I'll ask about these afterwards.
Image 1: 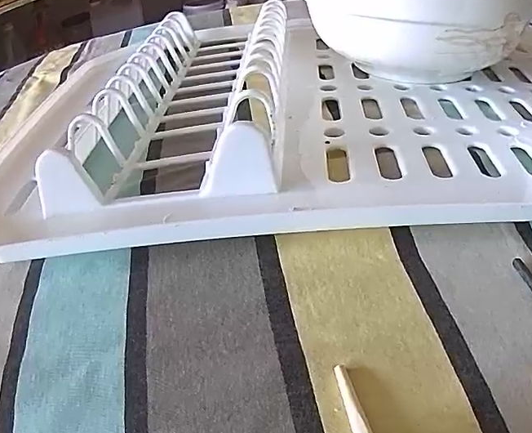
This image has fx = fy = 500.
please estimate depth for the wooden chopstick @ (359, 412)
0.132m.
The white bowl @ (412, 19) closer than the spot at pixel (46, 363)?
No.
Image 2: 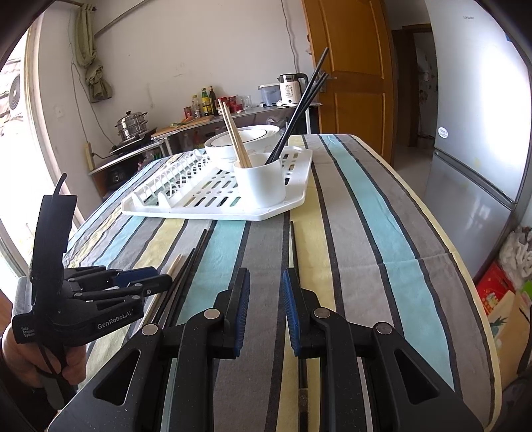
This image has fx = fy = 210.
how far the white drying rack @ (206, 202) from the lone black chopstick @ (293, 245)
0.175m.
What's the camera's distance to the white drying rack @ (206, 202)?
0.333m.
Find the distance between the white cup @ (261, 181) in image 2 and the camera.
0.262m.
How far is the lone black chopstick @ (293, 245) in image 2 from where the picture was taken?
0.234m.
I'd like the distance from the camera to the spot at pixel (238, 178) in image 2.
0.271m.
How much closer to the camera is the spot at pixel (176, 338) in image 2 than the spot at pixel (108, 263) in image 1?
0.135m.
